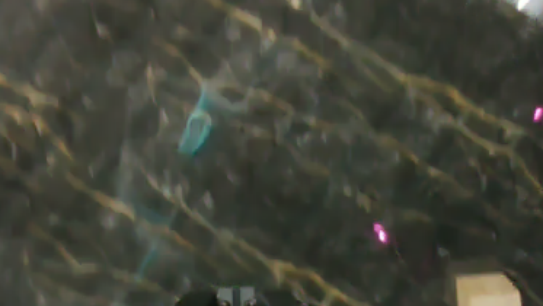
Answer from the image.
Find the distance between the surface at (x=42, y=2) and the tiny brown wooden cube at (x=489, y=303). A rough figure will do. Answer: That's roughly 0.31 meters.
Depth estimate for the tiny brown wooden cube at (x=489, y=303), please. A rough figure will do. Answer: Depth: 0.40 meters.
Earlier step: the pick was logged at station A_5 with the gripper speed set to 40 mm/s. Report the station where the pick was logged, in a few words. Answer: Station A_5
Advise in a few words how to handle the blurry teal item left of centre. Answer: Approach slowly and grip gently.
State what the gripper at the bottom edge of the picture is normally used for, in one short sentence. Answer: It is used to grasp and hold objects.
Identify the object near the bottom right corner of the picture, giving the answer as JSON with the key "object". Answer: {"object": "pale beige block"}
